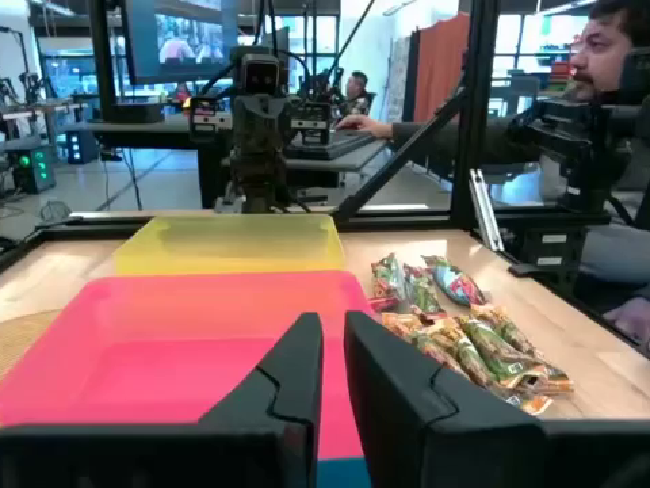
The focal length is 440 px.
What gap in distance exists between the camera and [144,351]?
405 millimetres

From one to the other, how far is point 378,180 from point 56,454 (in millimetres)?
766

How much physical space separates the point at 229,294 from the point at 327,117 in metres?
0.31

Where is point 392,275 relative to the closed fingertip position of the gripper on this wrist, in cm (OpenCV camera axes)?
(7.9, 1.8, 42.8)

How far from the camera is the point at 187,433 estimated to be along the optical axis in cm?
3.4

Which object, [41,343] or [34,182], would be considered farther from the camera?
[34,182]

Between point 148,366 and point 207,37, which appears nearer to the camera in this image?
point 148,366

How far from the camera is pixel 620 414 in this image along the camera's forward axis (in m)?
0.36

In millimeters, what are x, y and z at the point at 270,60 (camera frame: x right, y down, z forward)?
(-71, -236, 560)

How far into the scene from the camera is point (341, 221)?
78.2 centimetres

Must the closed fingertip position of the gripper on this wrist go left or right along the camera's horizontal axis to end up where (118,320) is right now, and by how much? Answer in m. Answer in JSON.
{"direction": "left", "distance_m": 0.200}

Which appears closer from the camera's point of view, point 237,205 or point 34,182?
point 237,205

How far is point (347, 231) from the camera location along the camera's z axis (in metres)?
0.78

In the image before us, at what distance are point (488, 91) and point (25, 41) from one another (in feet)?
16.28

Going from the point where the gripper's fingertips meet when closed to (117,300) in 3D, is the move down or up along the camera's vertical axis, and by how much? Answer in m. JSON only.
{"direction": "down", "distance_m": 0.034}

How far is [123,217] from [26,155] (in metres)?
3.50

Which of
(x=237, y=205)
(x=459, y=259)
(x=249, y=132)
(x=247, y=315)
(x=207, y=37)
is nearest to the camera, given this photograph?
(x=247, y=315)

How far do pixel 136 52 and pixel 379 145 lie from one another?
0.72 metres

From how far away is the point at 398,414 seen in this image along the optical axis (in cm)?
6.9

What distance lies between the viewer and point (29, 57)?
4082mm

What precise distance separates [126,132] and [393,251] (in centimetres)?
81.9

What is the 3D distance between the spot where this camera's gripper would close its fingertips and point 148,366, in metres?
0.33

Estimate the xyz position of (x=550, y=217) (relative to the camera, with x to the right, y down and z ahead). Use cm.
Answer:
(40.9, -4.8, 83.3)

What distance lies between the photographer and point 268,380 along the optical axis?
0.07 metres

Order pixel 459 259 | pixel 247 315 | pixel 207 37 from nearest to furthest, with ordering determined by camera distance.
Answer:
pixel 247 315
pixel 459 259
pixel 207 37

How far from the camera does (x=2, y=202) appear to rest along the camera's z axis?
3329 mm

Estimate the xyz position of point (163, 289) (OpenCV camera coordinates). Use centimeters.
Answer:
(-15.6, 4.4, 41.0)
